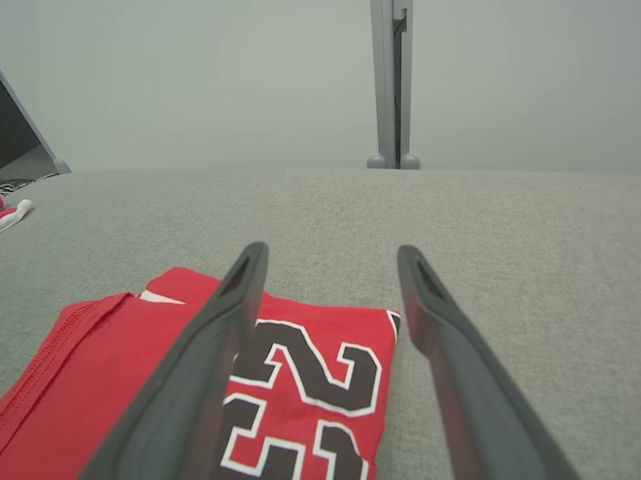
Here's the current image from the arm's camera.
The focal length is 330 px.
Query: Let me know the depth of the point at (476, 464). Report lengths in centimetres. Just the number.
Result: 5.5
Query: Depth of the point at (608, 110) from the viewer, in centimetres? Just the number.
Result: 51.0
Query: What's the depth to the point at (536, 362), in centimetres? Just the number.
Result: 18.6
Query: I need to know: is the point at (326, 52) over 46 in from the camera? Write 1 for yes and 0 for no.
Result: 0
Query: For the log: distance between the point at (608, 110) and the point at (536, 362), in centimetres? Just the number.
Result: 56.1
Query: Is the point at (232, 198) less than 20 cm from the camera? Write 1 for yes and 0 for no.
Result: 0
